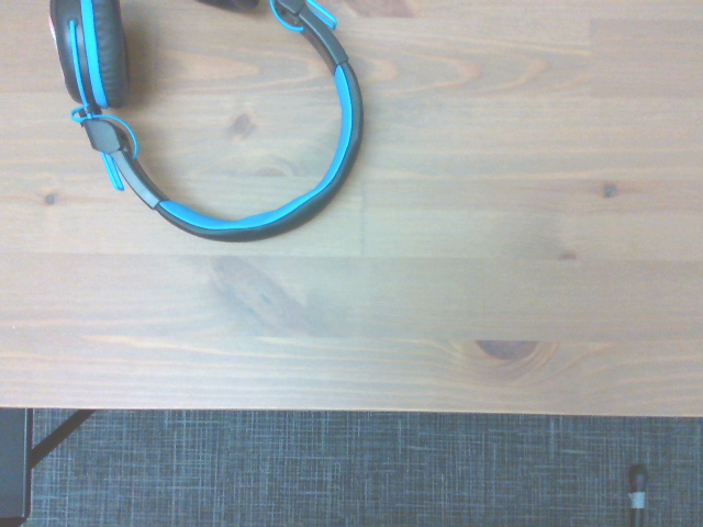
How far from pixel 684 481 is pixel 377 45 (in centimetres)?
97.2

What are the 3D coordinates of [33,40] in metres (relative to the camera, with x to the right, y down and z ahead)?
(-0.183, -0.125, 0.386)

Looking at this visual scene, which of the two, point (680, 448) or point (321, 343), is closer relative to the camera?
point (321, 343)

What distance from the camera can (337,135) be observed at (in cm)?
38.2

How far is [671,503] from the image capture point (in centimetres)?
105.8

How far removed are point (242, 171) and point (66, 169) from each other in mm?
99

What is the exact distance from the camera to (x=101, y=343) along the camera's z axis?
37.7 cm

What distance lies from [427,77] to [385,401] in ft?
0.611

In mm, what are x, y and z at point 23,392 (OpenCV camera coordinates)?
(-184, 76, 376)

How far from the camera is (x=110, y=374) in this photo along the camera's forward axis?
14.79 inches

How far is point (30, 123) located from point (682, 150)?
370mm

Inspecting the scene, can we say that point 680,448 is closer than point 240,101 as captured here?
No

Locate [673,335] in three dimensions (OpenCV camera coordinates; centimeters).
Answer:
(17.9, 4.3, 37.4)

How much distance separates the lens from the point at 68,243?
0.378 m

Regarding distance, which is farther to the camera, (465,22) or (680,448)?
(680,448)

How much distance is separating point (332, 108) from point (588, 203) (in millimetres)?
155

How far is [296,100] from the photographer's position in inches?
15.07

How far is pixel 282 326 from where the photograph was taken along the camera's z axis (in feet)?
1.236

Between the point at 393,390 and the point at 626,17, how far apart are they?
0.821 feet

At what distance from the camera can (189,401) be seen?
37.5 centimetres

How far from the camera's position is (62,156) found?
15.04 inches
